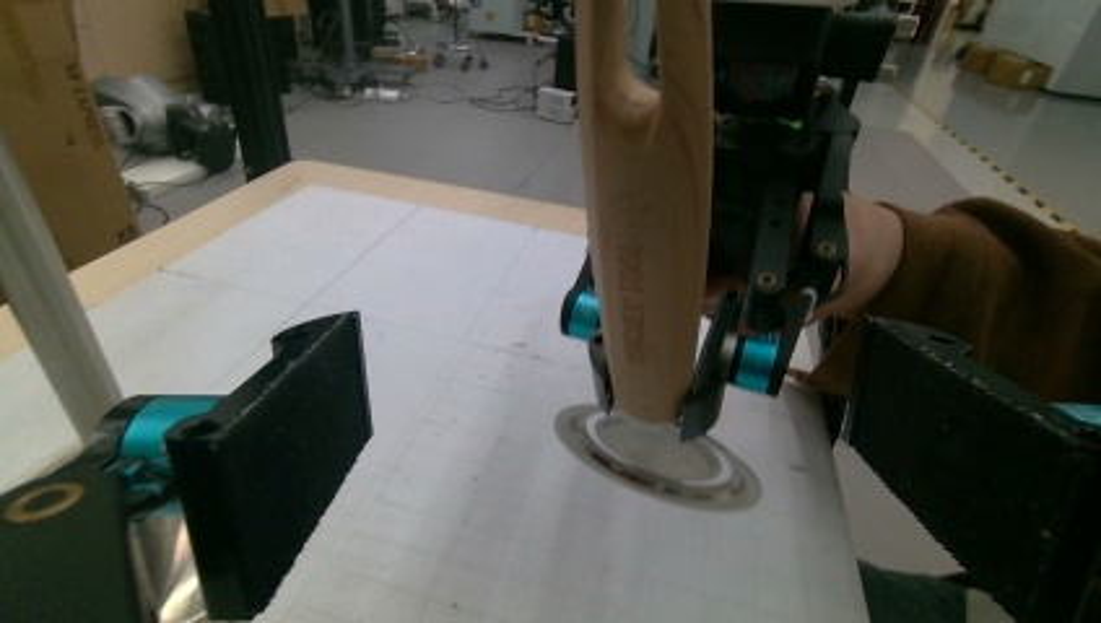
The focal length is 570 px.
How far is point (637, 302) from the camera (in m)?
0.126
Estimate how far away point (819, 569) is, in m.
0.278
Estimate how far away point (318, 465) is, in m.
0.080
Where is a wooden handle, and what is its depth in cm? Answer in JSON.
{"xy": [647, 128], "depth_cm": 9.9}
